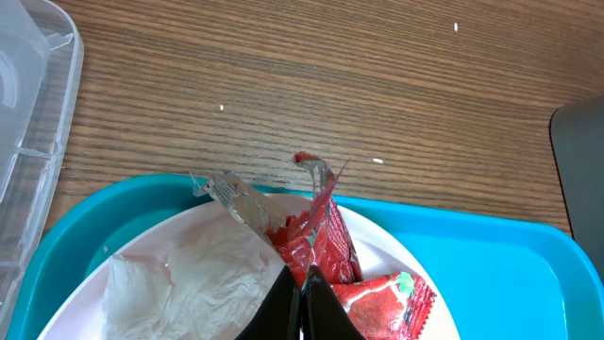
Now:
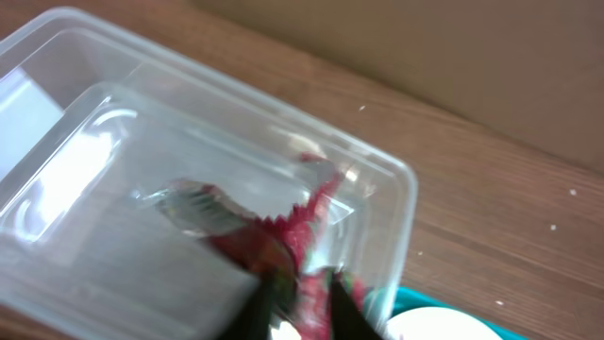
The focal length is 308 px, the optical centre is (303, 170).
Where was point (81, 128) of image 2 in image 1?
out of view
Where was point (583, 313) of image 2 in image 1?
[503, 144]
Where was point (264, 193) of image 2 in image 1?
out of view
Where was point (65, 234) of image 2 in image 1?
out of view
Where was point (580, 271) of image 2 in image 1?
[497, 86]
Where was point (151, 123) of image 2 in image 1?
out of view
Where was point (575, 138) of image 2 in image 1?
out of view
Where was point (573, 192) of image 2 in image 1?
out of view
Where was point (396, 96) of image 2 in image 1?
out of view
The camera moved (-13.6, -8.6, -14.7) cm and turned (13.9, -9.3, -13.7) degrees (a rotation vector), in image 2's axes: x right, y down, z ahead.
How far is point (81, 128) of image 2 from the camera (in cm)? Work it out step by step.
In image 1: out of view, so can't triangulate
Depth ≈ 29.7 cm
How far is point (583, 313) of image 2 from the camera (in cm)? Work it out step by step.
In image 1: (503, 144)
Lens distortion: small
With the camera's turn undone = (503, 144) rotated by (-13.9, 9.3, 13.7) degrees = (582, 284)
Parallax in y = 284 - 313 = -29 px
Pixels from centre = 284 - 170 = 114 px
Depth = (focal length * move down - pixels from centre * move ahead) / parallax = (308 * (-8.6) - 114 * (-14.7)) / (-29) = (-2648.8 - (-1675.8)) / (-29) = -973 / (-29) = 33.6 cm
